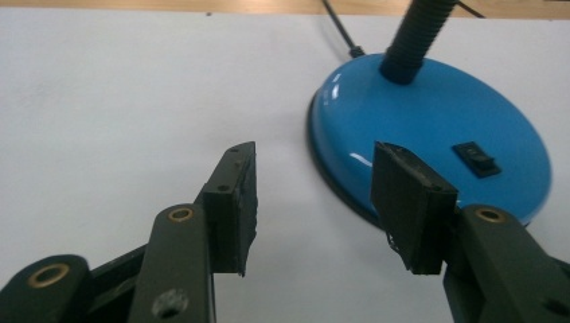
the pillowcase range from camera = Not in view.
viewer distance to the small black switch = 15 cm.
